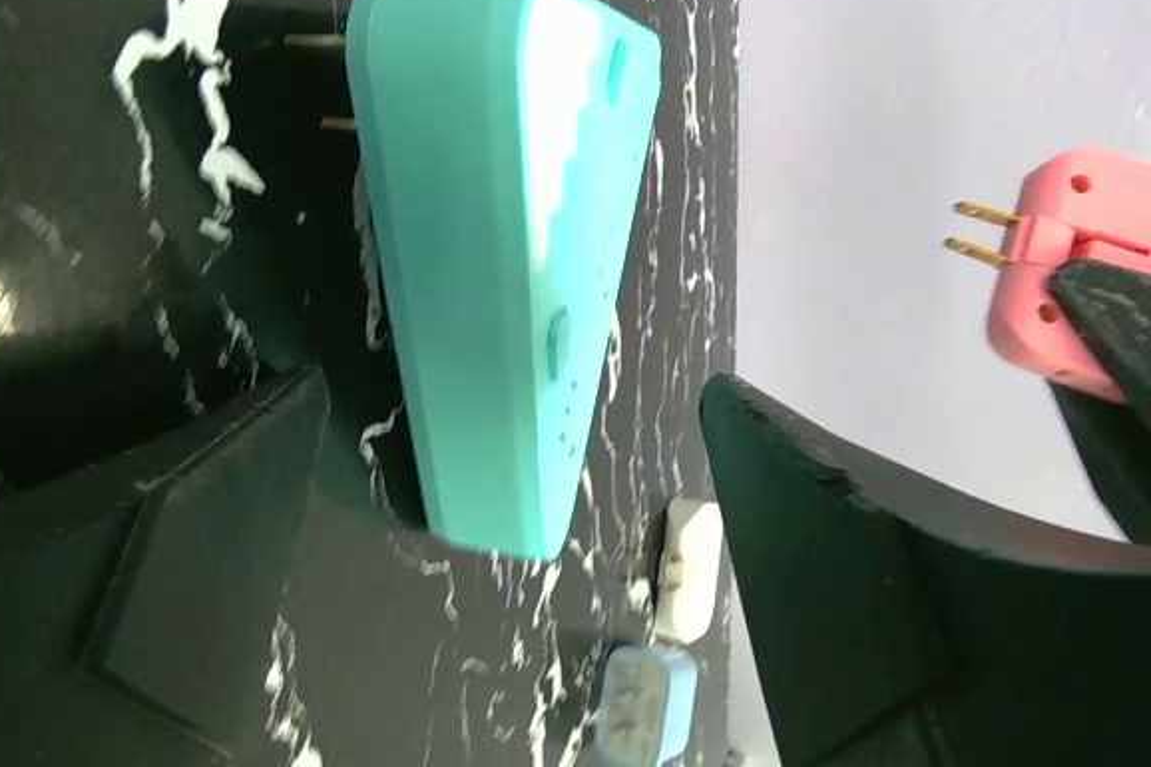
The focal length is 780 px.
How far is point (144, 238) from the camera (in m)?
0.121
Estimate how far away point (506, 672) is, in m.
0.237
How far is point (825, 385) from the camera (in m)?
0.506
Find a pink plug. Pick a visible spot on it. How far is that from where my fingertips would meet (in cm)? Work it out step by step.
Where the fingertips would meet: at (506, 397), depth ≈ 14.9 cm
Pink plug: at (1082, 204), depth ≈ 21.7 cm
Forward = object depth - fingertip depth = 21.7 - 14.9 = 6.8 cm
Right of the fingertips ≈ 16.2 cm
Down from the fingertips ≈ -4.5 cm
Total distance = sqrt(forward^2 + right^2 + down^2) = sqrt(6.8^2 + 16.2^2 + (-4.5)^2) = 18.1 cm
